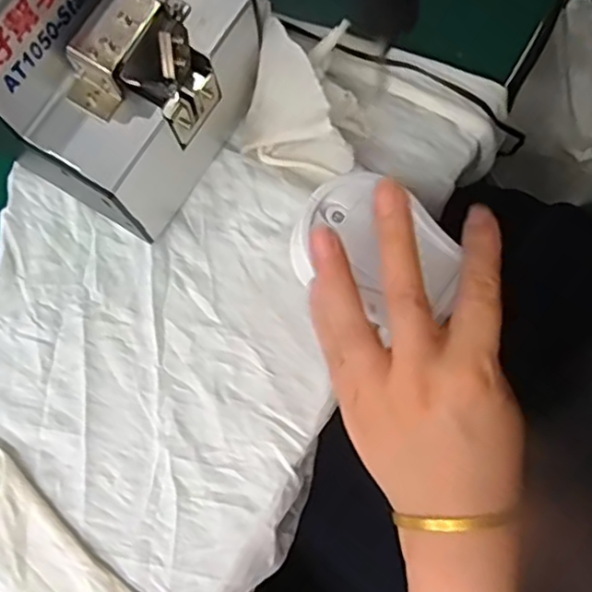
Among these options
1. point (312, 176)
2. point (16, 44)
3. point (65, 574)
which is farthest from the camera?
point (312, 176)

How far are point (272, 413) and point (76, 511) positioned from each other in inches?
4.72

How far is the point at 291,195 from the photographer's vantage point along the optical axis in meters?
0.380

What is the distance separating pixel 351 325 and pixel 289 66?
0.512ft

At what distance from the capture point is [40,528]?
1.120 feet

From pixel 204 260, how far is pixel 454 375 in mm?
165

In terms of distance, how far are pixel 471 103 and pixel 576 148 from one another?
1.886 ft

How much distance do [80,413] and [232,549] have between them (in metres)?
0.113

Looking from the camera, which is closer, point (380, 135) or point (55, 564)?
point (55, 564)

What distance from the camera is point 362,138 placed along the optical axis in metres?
0.389

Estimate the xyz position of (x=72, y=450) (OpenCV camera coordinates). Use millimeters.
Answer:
(-125, 87, 358)

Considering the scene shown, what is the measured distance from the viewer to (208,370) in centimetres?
36.3

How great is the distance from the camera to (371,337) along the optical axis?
291 mm

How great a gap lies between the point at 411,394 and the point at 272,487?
4.17 inches

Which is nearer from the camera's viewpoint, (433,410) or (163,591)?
(433,410)

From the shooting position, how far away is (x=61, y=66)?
313 millimetres

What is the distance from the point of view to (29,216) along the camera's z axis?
389 millimetres

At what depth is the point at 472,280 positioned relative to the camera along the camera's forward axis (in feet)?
0.976

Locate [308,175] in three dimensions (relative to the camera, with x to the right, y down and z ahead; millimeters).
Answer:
(7, -71, 382)

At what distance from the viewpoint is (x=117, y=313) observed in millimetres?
374

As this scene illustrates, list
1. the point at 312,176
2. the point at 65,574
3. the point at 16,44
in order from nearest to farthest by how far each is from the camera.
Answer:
the point at 16,44 → the point at 65,574 → the point at 312,176

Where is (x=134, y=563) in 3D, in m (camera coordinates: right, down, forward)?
(-0.087, 0.144, 0.342)

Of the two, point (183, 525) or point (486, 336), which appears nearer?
point (486, 336)
